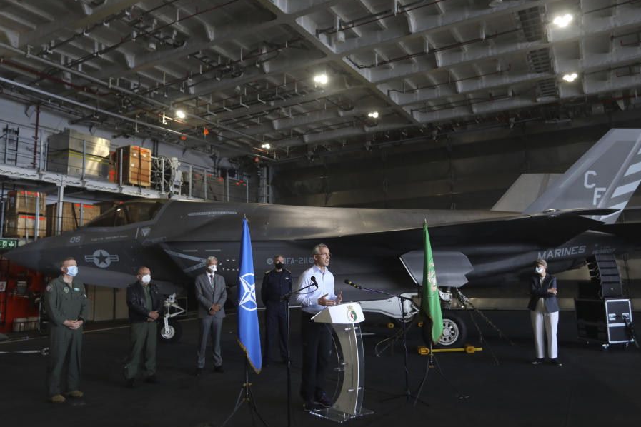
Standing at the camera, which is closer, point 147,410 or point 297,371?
point 147,410

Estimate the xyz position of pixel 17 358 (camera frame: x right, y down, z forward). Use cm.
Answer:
(-548, 261, 772)

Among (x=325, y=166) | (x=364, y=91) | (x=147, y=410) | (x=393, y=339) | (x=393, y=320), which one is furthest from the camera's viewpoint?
(x=325, y=166)

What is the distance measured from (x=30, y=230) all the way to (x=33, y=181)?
1818mm

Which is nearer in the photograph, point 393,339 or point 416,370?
point 416,370

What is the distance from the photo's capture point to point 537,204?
905 cm

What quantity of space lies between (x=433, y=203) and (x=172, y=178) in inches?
410

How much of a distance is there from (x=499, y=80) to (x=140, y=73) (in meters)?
11.0

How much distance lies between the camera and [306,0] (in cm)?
915

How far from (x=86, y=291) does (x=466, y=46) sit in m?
13.8

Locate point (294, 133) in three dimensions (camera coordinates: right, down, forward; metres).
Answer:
(-1.12, -3.52, 18.37)

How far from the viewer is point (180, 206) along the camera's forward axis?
29.8 feet

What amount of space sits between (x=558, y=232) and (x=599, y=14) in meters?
5.96

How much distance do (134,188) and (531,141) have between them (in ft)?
48.2

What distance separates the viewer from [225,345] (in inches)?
340

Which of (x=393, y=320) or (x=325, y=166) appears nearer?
(x=393, y=320)

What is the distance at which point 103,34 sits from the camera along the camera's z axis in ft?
35.4

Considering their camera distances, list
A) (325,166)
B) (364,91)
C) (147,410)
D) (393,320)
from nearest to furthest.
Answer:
(147,410)
(393,320)
(364,91)
(325,166)

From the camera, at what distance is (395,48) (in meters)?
12.0

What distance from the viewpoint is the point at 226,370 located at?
631 centimetres

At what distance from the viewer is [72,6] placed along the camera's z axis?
963 centimetres

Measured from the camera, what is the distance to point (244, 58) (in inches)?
447

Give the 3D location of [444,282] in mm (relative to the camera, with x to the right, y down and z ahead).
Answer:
(2364, 1308, 7982)
